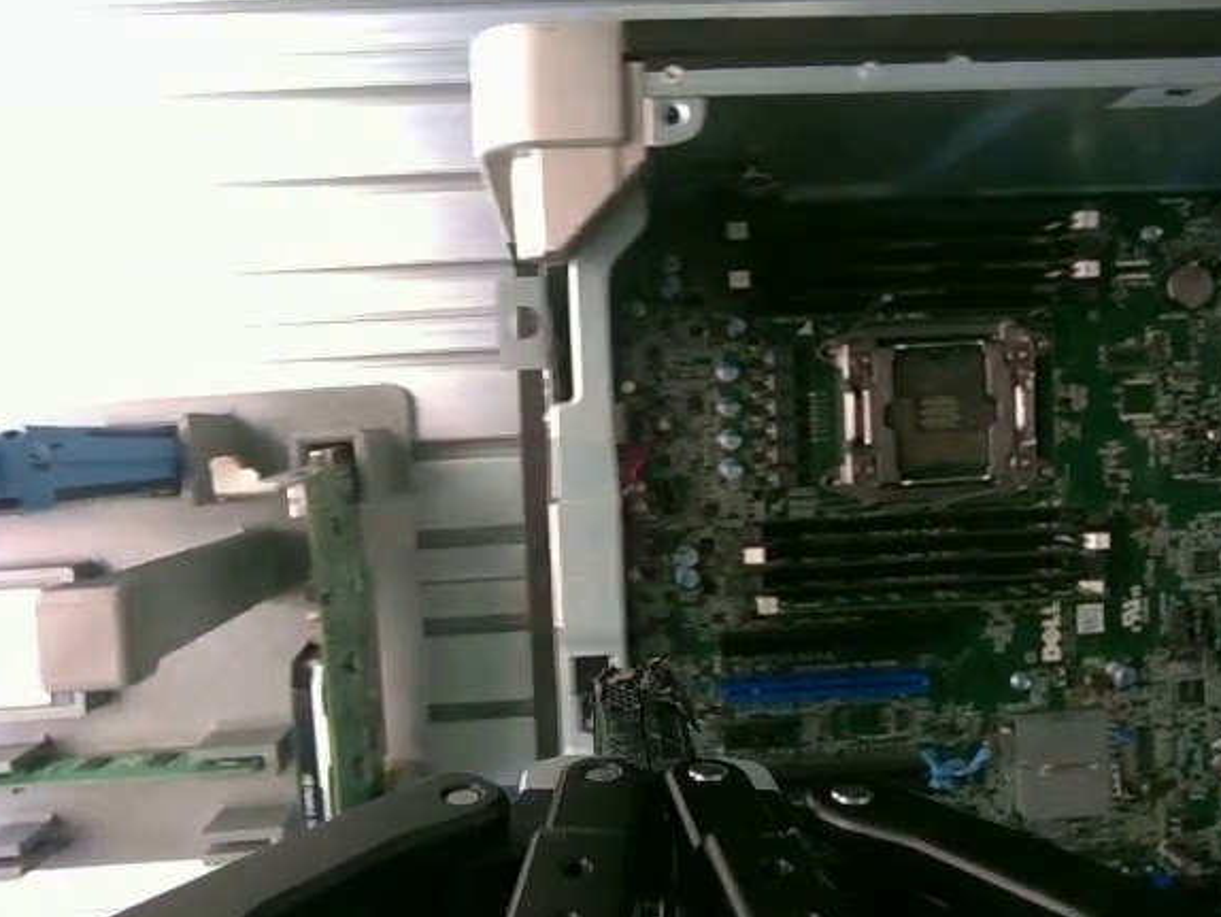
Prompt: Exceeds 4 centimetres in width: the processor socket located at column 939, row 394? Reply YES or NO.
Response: YES

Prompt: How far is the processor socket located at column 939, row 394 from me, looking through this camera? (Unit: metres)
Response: 0.37

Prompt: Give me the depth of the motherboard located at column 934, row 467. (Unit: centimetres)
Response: 37

